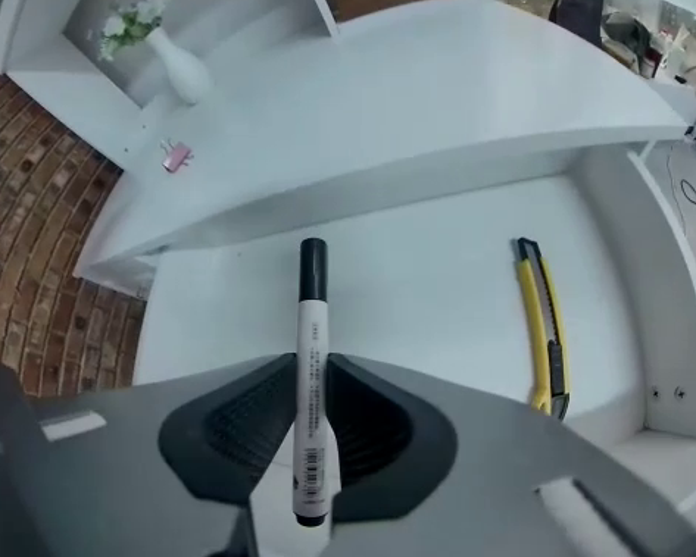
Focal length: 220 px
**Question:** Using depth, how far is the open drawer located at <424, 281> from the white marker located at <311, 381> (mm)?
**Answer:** 149 mm

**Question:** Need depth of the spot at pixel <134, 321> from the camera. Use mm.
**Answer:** 554 mm

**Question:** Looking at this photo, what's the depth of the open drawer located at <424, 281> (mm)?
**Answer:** 215 mm

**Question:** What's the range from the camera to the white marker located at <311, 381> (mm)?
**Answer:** 107 mm

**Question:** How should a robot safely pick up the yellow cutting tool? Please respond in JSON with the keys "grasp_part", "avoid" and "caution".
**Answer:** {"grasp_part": "yellow handle", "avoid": "blade end", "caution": "Ensure that the blade is fully retracted before handing the tool to a person."}

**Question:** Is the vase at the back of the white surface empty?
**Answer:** No, the vase contains white flowers with green leaves.

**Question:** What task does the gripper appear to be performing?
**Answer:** The gripper appears to be moving a marker into or out of an open white drawer.

